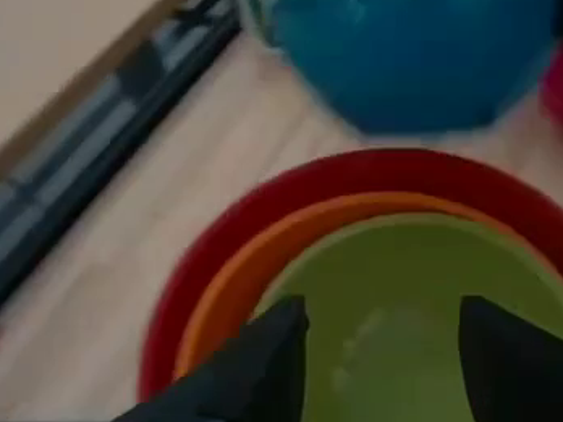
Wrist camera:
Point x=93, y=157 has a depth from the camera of 52 centimeters.
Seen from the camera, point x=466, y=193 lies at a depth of 32 centimeters.
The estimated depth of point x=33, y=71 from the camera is 57 centimeters.
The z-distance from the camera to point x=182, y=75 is 57 centimeters.
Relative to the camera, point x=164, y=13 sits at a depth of 62 centimeters.
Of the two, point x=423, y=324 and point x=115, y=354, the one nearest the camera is point x=423, y=324.
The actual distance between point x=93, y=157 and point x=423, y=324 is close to 35 centimeters.
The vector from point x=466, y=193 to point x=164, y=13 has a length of 44 centimeters.
